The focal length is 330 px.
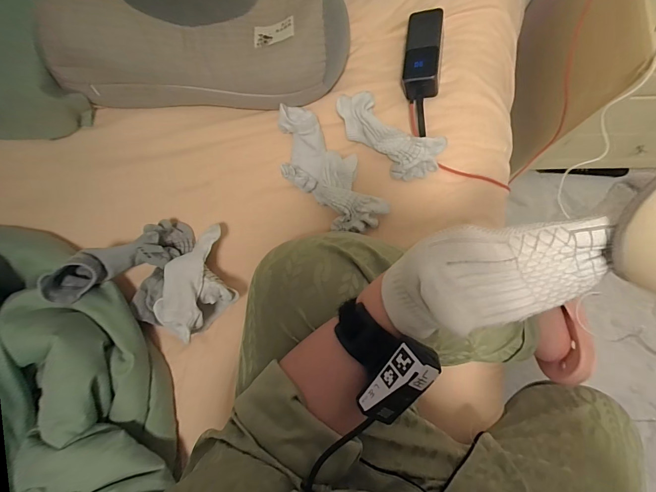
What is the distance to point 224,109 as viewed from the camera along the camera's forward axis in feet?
1.86

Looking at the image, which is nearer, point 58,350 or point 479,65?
point 58,350

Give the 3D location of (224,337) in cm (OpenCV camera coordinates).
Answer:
(-16.9, 14.9, 54.4)

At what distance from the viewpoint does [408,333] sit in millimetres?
270

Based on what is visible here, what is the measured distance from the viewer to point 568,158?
2.803ft

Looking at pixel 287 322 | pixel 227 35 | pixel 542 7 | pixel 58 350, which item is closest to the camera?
pixel 287 322

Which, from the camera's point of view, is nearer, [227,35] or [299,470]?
[299,470]

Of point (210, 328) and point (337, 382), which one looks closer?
point (337, 382)

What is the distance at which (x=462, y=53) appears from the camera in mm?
559

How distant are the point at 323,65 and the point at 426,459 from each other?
542mm

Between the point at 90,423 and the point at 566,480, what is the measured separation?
2.045 feet

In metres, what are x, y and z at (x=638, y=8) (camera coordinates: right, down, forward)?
(0.515, -0.393, 0.548)

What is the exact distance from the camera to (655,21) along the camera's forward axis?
53.8 centimetres

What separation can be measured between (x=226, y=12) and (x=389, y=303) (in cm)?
51.4

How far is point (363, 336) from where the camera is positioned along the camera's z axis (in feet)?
0.91

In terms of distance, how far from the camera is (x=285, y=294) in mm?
348

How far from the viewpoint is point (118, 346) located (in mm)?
462

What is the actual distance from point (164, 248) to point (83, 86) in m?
0.32

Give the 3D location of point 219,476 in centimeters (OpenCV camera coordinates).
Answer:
(-8.1, 17.3, 24.8)

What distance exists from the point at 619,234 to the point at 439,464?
0.31 m

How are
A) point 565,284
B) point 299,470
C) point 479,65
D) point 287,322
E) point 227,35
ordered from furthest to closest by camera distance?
point 479,65, point 227,35, point 287,322, point 299,470, point 565,284

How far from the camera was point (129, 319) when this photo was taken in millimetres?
502

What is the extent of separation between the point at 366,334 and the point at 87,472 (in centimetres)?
42.7
